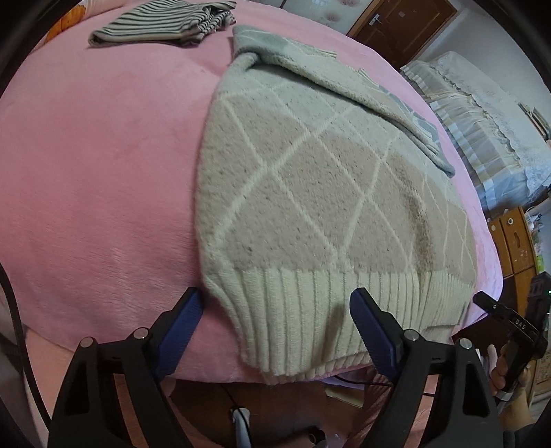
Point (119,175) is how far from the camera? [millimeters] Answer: Approximately 96 millimeters.
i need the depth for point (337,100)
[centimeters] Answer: Approximately 22.5 centimeters.
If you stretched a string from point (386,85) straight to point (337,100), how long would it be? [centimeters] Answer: Approximately 42.0 centimeters.
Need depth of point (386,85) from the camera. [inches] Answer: Approximately 18.0 inches.
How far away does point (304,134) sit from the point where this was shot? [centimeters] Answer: Approximately 16.5 centimeters.
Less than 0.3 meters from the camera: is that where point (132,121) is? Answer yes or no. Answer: Yes.
